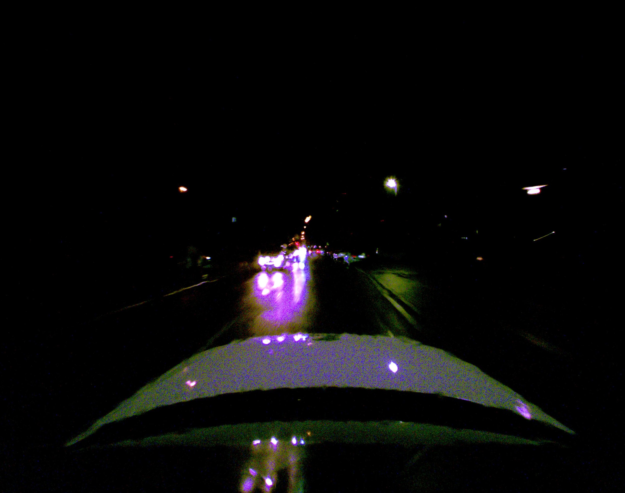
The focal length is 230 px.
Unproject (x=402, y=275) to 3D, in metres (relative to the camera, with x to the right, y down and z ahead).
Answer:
(4.73, 1.62, 12.87)

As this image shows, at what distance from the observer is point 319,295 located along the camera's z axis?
7.54 meters

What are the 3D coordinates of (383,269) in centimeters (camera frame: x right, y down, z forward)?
(503, 183, 1777)

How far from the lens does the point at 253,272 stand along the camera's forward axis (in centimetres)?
1537

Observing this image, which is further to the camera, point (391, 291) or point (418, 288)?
point (418, 288)

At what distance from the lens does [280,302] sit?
22.3ft

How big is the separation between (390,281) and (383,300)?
372cm

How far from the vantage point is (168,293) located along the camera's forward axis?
8634 mm

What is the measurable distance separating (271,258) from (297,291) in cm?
962

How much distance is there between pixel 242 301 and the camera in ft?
22.6

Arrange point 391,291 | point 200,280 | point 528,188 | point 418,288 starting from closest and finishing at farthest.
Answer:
point 391,291
point 418,288
point 200,280
point 528,188

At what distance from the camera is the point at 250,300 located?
22.9 ft

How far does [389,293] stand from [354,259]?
45.4 ft

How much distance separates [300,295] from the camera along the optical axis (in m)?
7.80

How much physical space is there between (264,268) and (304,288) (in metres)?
9.12

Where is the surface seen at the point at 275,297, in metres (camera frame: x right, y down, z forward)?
(-1.33, 1.64, 7.45)

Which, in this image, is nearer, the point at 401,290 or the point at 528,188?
the point at 401,290

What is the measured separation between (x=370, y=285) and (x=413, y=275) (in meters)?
4.65

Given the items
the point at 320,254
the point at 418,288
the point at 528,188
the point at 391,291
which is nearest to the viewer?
the point at 391,291

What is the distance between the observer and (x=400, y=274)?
13429 mm

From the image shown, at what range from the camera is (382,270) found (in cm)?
1730

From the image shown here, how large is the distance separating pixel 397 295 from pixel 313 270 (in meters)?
9.57

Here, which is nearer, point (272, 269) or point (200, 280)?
point (200, 280)
